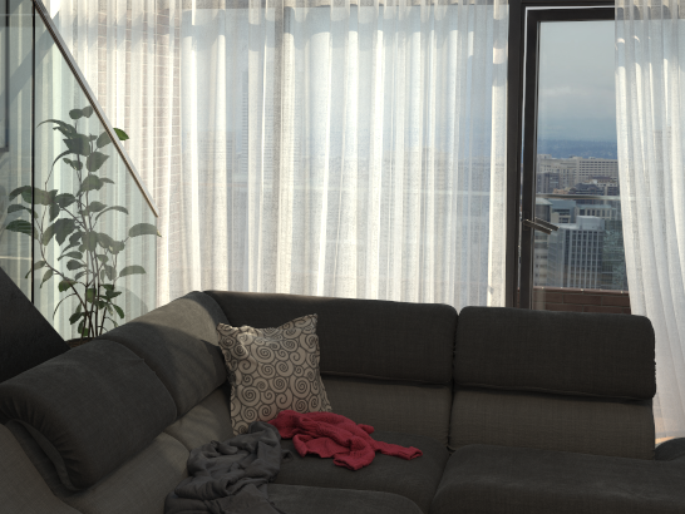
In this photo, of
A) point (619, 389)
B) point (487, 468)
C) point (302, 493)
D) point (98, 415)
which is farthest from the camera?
point (619, 389)

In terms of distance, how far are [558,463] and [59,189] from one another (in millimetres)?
1716

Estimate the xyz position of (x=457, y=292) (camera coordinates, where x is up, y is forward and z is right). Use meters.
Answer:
(-0.17, 5.51, 0.55)

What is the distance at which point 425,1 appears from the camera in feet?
17.5

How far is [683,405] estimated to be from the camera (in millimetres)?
5063

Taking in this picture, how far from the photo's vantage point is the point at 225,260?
19.1ft

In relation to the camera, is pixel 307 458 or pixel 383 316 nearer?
pixel 307 458

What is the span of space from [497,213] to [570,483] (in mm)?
2303

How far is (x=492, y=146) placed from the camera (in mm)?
5376

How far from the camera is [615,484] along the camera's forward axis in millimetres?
3267

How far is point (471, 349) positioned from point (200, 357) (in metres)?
0.93

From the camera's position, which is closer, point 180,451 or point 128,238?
point 180,451

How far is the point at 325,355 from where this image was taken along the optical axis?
394 centimetres

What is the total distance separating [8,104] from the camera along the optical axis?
9.82 feet

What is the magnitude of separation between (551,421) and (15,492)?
1882 millimetres

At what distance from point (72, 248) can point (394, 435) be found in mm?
1202

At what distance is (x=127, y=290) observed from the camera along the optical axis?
3959 millimetres

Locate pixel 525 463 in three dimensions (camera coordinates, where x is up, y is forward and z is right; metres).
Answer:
(-0.61, 3.44, 0.54)

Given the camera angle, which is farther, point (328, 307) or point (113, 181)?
point (328, 307)

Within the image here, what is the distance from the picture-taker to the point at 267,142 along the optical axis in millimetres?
5594

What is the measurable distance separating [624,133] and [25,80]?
310cm

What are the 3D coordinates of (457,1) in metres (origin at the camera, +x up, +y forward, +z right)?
(1.25, 5.46, 0.56)

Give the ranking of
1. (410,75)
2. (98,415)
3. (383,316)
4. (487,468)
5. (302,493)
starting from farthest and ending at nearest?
(410,75), (383,316), (487,468), (302,493), (98,415)
